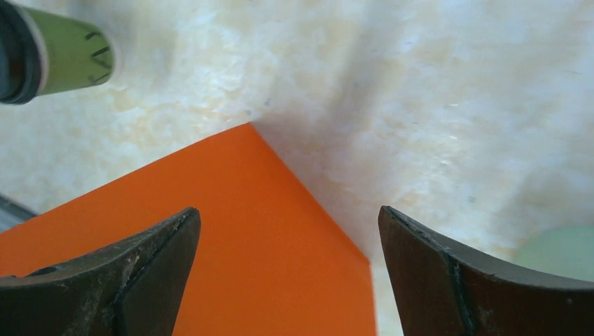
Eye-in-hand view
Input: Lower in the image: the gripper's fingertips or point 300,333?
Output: point 300,333
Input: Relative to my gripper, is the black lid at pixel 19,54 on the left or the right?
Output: left
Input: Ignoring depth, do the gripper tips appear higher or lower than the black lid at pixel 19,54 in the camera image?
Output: lower
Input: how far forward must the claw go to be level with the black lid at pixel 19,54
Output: 6 inches
